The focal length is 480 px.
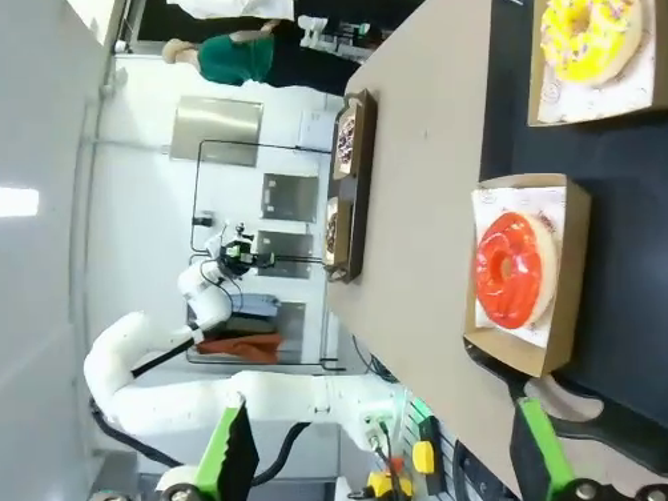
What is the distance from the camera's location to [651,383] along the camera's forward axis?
24.1 centimetres

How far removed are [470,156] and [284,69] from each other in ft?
8.389

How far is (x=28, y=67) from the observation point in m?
2.513

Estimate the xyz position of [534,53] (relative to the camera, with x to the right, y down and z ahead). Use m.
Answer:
(0.154, -0.158, 0.338)

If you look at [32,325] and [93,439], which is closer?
[32,325]

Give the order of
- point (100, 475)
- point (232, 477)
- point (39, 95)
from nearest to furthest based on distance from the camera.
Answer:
point (232, 477) → point (39, 95) → point (100, 475)

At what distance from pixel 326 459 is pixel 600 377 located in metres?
4.636

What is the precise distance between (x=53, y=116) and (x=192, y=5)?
160.4cm

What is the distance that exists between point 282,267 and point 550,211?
164.94 inches

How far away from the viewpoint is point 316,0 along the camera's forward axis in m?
2.333

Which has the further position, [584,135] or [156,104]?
[156,104]

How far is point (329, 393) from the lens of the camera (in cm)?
104.8

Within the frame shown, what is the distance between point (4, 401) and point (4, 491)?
56.0cm

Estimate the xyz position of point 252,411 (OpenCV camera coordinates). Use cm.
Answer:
(-18.2, 34.5, 100.0)

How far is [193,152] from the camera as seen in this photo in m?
4.222

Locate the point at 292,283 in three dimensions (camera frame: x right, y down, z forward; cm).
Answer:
(-39.2, 30.1, 448.2)

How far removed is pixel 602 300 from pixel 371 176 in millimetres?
643

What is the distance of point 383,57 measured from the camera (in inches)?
34.46

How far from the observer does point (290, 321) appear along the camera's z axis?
4.488m

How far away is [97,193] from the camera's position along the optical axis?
13.298 feet

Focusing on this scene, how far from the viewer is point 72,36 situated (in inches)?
122.30

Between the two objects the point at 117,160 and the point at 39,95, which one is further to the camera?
the point at 117,160

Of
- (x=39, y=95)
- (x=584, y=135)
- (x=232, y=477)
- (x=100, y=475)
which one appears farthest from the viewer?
(x=100, y=475)
